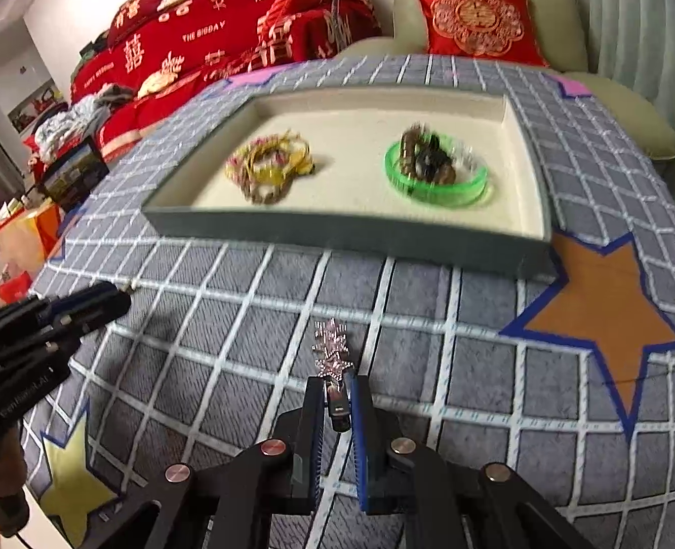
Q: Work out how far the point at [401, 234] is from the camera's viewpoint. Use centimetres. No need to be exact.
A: 16 centimetres
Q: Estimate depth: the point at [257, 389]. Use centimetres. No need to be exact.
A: 15 centimetres
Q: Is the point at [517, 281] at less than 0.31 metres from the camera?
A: yes
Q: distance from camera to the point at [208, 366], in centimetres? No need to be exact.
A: 16 centimetres
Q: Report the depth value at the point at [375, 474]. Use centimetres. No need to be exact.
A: 6 centimetres
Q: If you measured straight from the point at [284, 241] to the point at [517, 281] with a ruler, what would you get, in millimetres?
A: 146 millimetres
